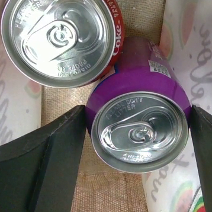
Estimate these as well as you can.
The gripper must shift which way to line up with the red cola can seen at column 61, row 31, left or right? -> left
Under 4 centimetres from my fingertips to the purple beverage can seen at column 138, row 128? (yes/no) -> yes
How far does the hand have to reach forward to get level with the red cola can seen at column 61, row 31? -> about 8 millimetres
